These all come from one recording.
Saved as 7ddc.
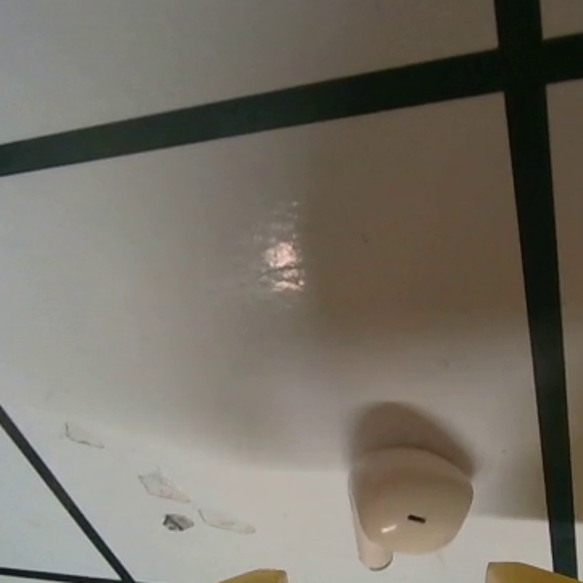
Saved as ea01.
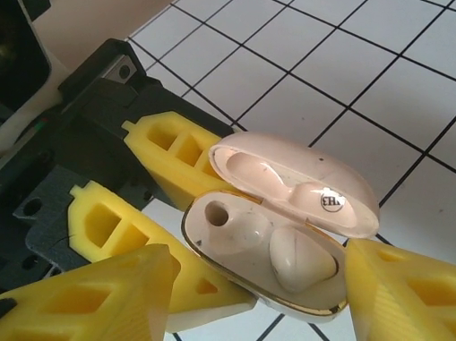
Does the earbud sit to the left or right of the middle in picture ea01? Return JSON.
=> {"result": "right"}
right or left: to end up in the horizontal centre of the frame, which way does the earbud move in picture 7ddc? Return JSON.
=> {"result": "left"}
